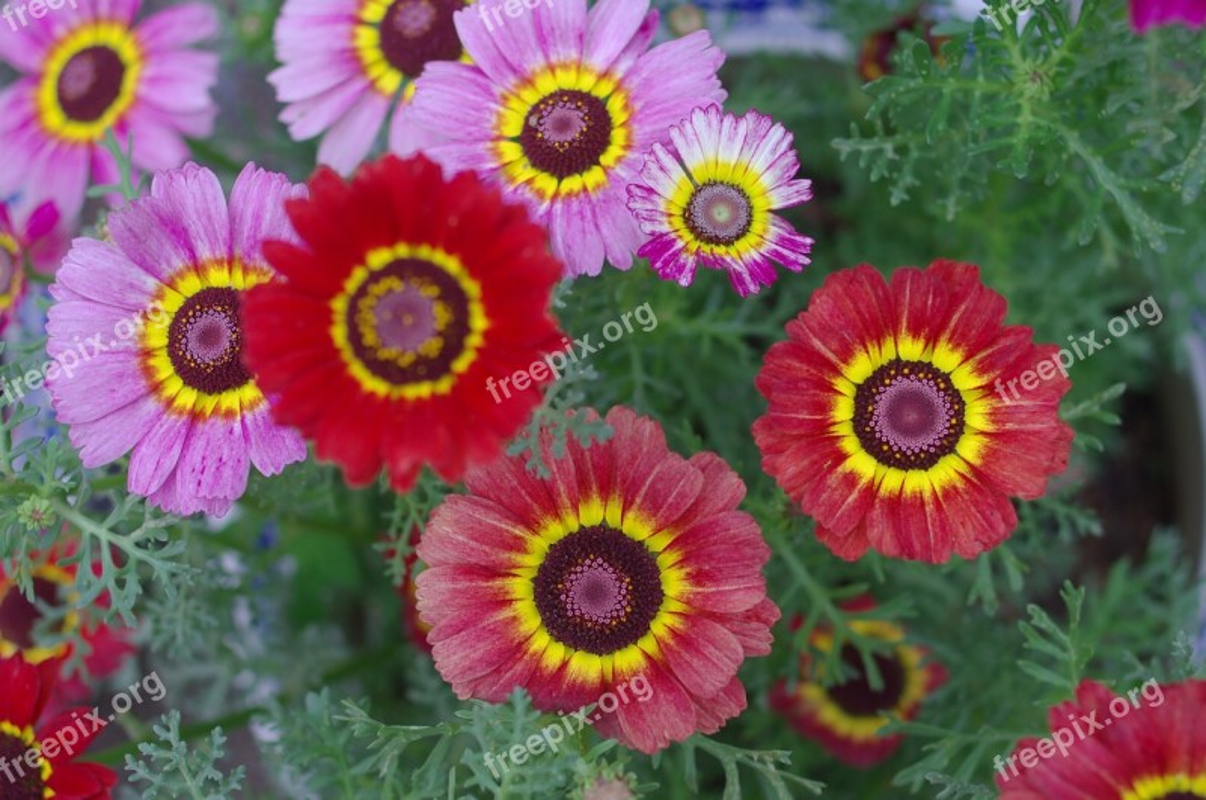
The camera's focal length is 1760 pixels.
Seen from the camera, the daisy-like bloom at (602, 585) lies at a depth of 30.8 cm.
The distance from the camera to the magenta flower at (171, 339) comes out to 30.6 cm.
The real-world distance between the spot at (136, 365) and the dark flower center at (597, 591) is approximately 8.9 cm.
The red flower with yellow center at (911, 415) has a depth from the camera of 30.8 cm.
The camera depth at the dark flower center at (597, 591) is 30.8 cm.
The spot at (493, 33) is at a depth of 30.9 cm.
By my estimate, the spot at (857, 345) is 30.3 cm from the camera.
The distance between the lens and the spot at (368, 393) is 26.6 cm.
